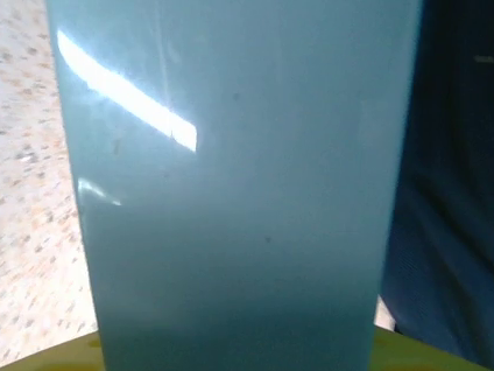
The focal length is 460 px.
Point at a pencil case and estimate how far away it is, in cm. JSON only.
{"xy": [233, 146], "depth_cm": 5.1}
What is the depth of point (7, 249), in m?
0.235
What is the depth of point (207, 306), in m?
0.055
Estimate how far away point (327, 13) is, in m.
0.046
